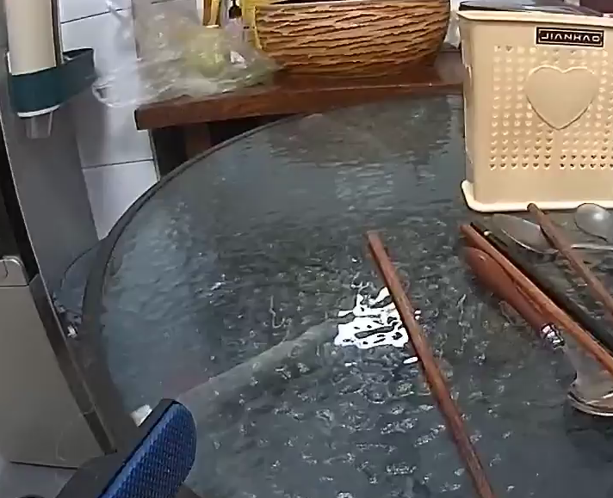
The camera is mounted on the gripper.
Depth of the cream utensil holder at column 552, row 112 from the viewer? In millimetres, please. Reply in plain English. The camera is 353 mm from the cream utensil holder at column 552, row 112.
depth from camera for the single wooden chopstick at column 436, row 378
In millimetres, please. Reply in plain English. Looks like 248 mm.
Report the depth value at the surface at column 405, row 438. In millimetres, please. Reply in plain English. 221 mm or so.
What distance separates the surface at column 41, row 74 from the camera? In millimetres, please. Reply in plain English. I'd say 717 mm.
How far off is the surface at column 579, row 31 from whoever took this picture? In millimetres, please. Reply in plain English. About 318 mm from the camera.
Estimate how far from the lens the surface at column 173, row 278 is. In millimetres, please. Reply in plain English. Estimated at 370 mm.
